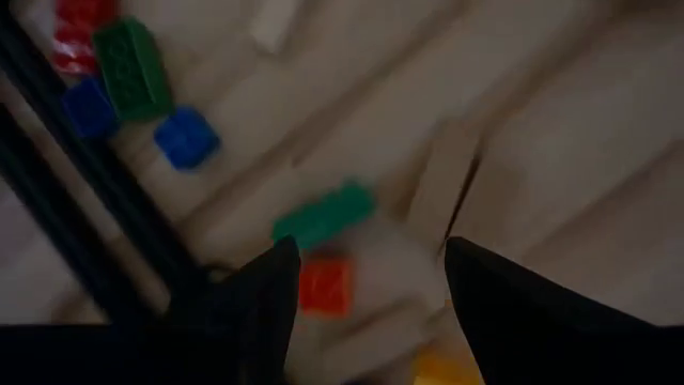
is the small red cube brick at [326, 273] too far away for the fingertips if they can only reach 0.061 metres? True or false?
True.
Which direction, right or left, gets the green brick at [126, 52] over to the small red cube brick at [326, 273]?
Right.
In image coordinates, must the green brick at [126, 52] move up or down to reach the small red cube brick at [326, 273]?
Down.
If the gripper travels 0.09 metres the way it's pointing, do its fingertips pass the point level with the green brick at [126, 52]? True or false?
False.
